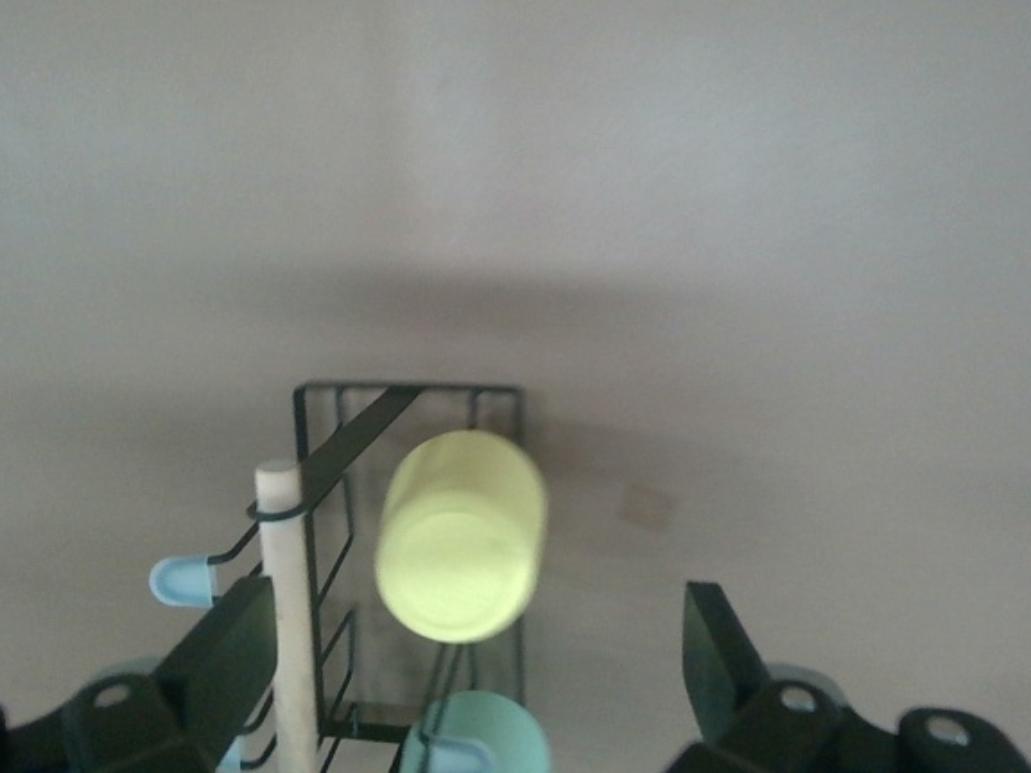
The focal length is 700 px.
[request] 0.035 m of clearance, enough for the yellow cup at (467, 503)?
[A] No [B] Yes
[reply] [A]
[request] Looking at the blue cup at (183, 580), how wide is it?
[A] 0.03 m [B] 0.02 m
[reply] [B]
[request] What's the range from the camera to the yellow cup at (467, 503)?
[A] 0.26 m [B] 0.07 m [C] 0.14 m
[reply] [A]
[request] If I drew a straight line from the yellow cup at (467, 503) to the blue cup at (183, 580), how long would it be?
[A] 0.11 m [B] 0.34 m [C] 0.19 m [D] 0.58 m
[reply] [A]
